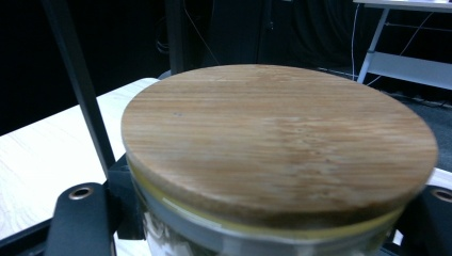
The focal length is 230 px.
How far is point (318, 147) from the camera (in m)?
0.062
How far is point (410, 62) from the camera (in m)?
1.472
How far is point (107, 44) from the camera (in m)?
1.239
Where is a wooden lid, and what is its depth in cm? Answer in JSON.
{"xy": [278, 146], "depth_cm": 6.2}
